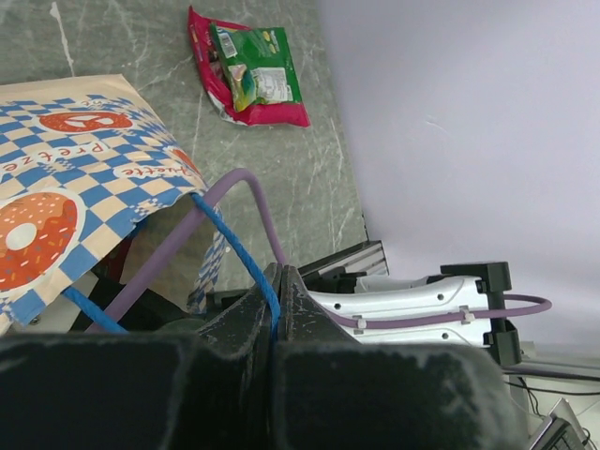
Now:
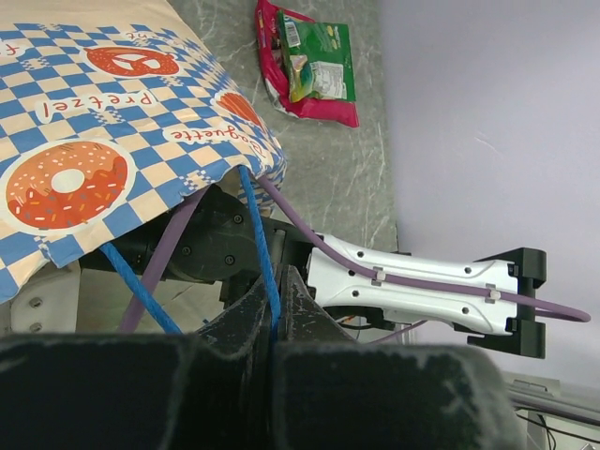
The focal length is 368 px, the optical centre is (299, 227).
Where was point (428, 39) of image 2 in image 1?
[368, 31]
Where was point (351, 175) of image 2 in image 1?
[309, 174]
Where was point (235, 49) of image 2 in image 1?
[173, 66]
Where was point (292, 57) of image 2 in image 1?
[230, 68]
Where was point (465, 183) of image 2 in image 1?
[422, 166]
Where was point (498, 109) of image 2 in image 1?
[442, 91]
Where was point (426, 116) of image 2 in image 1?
[376, 106]
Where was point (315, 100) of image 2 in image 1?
[261, 106]
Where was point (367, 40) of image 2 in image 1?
[309, 39]
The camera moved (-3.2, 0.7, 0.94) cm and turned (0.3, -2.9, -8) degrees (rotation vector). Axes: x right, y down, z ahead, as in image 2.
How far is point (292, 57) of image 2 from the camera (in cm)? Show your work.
In image 1: (230, 68)
Lens distortion: small
Corrected for the turn = (230, 68) rotated by (-0.3, 2.9, 8) degrees = (272, 65)
Disparity in x = 272 − 292 = -20 px
Pixels from centre = 272 − 299 = -27 px
Depth = (focal length × move right − pixels from centre × move ahead) / disparity = (368 × (-3.2) − (-27) × 0.94) / (-20) = (-1177.6 − (-25.38)) / (-20) = -1152.22 / (-20) = 57.6 cm
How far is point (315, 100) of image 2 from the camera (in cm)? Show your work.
In image 1: (261, 106)
Lens distortion: small
Corrected for the turn = (261, 106) rotated by (-0.3, 2.9, 8) degrees = (297, 106)
Disparity in x = 297 − 315 = -18 px
Pixels from centre = 297 − 299 = -2 px
Depth = (focal length × move right − pixels from centre × move ahead) / disparity = (368 × (-3.2) − (-2) × 0.94) / (-18) = (-1177.6 − (-1.88)) / (-18) = -1175.72 / (-18) = 65.3 cm
